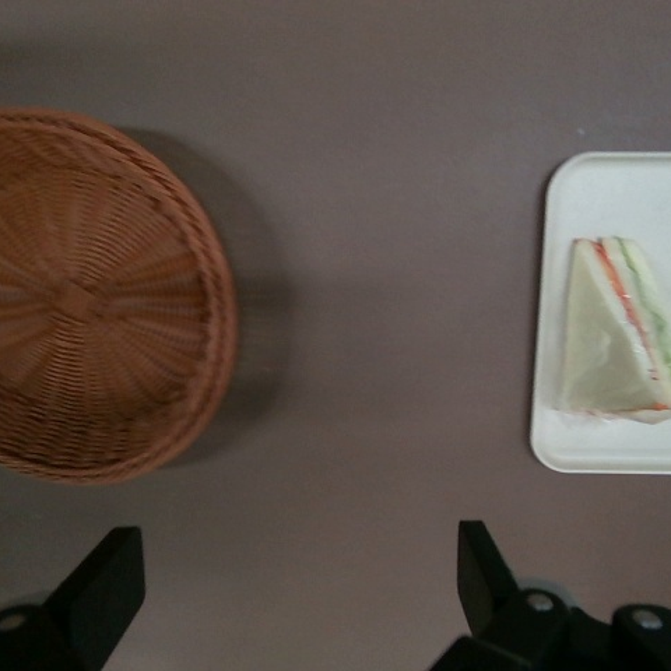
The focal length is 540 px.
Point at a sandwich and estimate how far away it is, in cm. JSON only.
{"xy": [624, 350], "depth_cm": 44.9}
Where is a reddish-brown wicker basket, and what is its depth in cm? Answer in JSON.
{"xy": [70, 301], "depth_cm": 45.6}
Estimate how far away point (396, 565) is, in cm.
51.6
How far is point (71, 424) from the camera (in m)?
0.48
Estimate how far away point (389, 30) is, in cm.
41.1
